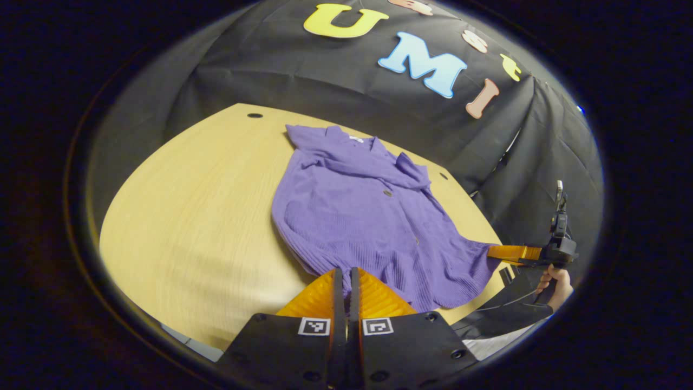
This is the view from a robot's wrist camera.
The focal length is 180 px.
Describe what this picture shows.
A fisheye view shows a purple knitted garment spread on a light wooden table, with gripper fingers at the bottom, a second hand-held gripper on the right, and colourful letters on a dark curtain behind.

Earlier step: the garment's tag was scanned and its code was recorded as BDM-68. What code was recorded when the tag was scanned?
BDM-68

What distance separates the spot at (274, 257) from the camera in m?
0.196

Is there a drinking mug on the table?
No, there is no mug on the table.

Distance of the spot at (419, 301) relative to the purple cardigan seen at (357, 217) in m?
0.187

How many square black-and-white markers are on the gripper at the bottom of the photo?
Two markers

